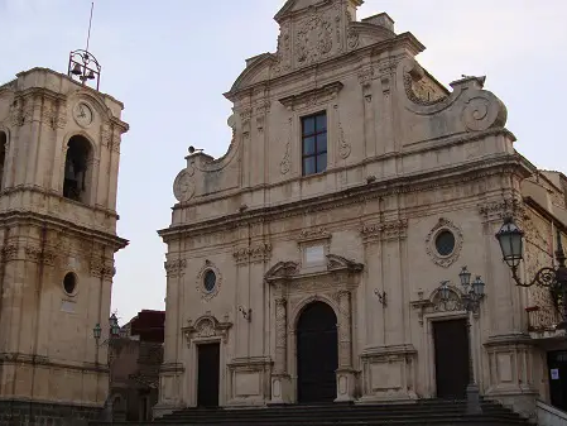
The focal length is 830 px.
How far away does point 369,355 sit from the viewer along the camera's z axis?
22.7m

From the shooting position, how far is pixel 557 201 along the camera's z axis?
1250 inches

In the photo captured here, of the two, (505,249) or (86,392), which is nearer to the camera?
(505,249)

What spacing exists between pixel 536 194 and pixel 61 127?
17.4 metres

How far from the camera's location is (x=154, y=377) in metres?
35.9

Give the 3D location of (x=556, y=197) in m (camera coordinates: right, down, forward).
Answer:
(10.33, -0.58, 31.84)

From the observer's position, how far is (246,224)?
26.4 meters

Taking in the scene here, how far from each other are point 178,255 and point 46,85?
9007mm

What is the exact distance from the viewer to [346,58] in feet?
83.7

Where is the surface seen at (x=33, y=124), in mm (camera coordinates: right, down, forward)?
(-9350, -3308, 30531)

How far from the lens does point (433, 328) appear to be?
72.6 feet

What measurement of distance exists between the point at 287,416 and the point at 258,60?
11.9 meters

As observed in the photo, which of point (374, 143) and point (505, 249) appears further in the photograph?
point (374, 143)

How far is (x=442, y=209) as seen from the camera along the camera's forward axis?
2277cm

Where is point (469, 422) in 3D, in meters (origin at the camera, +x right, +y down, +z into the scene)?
(4.06, 4.59, 18.30)

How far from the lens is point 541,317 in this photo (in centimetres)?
2094

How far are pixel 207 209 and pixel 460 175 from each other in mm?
9181

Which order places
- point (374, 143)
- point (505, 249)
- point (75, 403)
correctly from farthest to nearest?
point (75, 403) > point (374, 143) > point (505, 249)

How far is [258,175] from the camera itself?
26818mm

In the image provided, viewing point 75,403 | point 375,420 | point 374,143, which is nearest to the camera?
point 375,420

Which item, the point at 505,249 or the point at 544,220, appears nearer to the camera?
the point at 505,249

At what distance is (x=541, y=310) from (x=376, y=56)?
897 cm

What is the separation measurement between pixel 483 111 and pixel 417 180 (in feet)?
8.32
